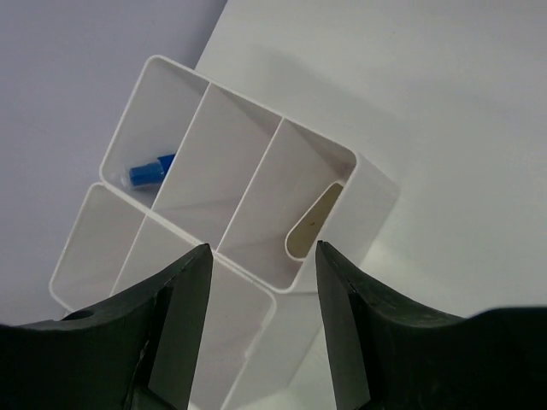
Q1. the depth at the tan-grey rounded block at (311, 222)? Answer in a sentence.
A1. It's roughly 23.9 centimeters from the lens.

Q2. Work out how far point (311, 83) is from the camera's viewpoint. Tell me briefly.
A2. 31.4 centimeters or so.

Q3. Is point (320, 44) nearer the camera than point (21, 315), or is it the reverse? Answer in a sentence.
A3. The closer one is point (320, 44).

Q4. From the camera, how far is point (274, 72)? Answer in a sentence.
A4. It's roughly 34.8 centimeters from the lens.

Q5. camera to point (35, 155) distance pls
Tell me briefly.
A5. Close to 39.1 centimeters.

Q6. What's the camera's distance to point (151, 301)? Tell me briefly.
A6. Approximately 8.4 centimeters.

